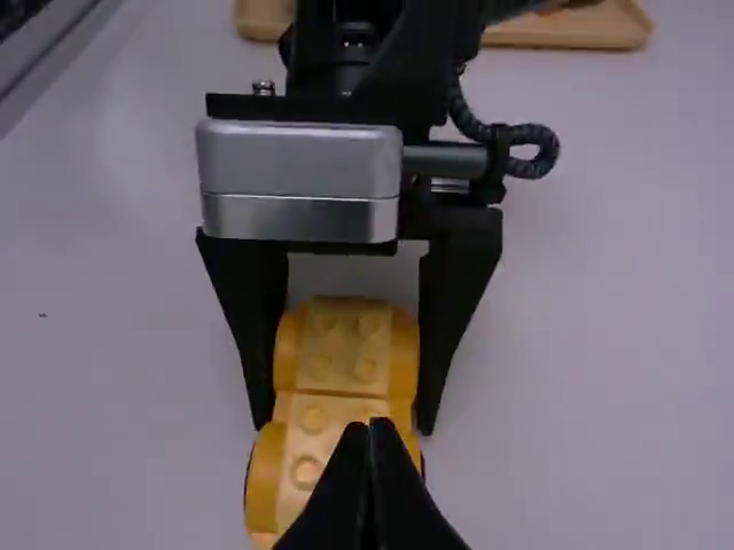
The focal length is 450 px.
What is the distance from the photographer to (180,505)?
0.540 ft

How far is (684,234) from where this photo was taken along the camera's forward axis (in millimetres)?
257

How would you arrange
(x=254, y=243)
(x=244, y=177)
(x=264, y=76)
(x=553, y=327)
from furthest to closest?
(x=264, y=76)
(x=553, y=327)
(x=254, y=243)
(x=244, y=177)

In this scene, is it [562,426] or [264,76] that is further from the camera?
[264,76]

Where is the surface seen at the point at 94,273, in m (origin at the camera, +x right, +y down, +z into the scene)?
(-0.141, -0.004, 0.229)

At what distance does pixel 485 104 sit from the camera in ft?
1.101

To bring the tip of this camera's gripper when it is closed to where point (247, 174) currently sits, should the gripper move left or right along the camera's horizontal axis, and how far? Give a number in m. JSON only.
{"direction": "left", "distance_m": 0.025}

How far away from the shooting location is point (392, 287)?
0.754 ft

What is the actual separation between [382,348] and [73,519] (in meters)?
0.128

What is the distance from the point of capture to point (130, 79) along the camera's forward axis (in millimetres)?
345

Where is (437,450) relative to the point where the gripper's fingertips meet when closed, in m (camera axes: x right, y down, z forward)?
(0.027, 0.033, 0.084)

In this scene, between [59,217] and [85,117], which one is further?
[85,117]

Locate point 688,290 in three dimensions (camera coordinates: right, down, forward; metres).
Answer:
(0.167, 0.005, 0.232)

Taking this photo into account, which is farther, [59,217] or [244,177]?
[59,217]

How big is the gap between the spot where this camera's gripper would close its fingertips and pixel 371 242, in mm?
43

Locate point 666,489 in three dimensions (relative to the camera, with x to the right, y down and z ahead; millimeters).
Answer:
(115, 81, 172)

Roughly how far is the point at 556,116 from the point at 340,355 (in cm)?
27.1

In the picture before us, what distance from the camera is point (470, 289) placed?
14.7cm

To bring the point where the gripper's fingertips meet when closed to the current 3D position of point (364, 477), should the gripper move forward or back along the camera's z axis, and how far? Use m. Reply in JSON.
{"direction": "back", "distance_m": 0.024}

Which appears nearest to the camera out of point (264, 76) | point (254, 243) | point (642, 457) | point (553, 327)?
point (254, 243)

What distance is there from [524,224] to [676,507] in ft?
0.497

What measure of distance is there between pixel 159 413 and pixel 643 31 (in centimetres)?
49.7

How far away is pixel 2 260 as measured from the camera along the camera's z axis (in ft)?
0.763

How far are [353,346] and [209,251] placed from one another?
0.058 meters

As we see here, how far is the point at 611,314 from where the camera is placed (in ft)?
0.727

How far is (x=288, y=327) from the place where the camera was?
0.160 meters

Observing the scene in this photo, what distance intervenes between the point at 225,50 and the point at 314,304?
312 millimetres
